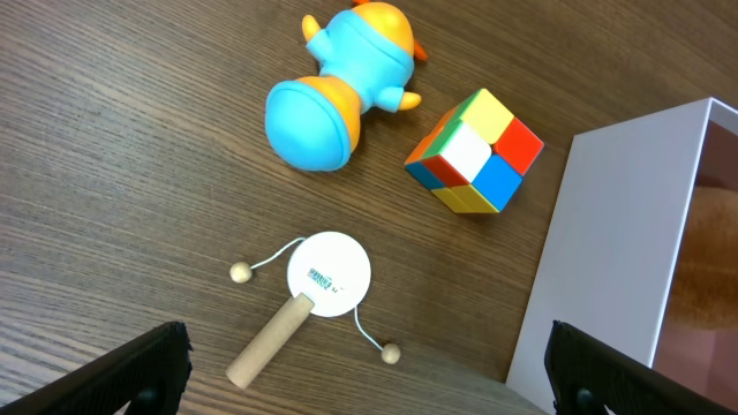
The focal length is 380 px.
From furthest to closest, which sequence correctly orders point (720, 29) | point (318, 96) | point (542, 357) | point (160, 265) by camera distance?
point (720, 29), point (542, 357), point (160, 265), point (318, 96)

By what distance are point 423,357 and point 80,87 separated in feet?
0.838

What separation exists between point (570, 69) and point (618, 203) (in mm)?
122

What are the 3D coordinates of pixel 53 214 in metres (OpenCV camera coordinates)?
(-0.165, 0.004, 0.194)

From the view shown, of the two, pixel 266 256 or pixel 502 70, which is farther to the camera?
pixel 502 70

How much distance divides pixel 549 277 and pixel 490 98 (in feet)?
0.425

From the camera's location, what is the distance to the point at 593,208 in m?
0.241

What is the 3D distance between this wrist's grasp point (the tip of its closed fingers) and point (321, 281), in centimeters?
12.7

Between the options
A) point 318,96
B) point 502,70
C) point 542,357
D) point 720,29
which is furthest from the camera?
point 720,29

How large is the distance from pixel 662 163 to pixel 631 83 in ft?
0.432

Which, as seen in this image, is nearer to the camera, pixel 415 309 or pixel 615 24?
pixel 415 309

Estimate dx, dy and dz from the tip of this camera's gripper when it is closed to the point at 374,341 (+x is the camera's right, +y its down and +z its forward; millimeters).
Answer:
(4, 50, 140)

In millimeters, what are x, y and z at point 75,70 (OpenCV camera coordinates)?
(-158, -74, 199)

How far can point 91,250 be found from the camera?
198 mm

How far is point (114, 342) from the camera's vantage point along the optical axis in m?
0.199

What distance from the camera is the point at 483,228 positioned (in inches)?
10.24

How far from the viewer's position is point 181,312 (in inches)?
8.18

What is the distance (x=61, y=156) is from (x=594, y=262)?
304 millimetres

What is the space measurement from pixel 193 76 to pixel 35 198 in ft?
0.339

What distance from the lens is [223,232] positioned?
0.707 feet

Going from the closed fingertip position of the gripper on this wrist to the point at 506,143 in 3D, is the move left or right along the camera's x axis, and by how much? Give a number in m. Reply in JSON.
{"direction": "right", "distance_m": 0.077}

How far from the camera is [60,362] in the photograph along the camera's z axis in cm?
19.2

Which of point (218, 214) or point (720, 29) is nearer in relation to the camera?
point (218, 214)

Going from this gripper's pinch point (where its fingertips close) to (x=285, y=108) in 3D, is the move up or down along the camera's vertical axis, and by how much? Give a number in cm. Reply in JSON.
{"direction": "up", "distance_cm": 8.3}

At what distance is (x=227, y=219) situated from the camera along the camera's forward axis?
0.216 metres

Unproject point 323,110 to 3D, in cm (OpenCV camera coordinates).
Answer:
(-2.3, -4.8, 18.4)

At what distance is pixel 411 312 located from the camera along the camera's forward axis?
0.244 m
